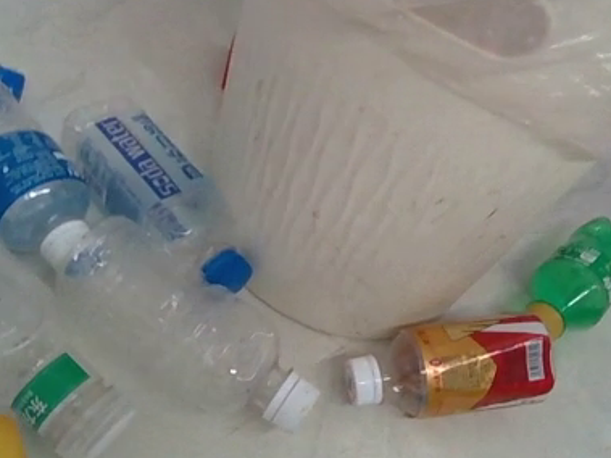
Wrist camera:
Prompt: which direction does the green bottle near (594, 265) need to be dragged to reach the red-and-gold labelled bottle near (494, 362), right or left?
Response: left

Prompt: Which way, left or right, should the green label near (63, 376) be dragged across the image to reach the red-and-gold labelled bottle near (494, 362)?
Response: right

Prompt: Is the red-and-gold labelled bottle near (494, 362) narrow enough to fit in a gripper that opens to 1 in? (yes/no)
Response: no

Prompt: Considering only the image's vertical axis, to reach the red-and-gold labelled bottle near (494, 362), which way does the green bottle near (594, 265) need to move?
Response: down

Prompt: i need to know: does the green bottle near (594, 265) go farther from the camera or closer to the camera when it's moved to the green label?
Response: closer

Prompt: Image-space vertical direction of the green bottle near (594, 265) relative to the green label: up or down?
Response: up

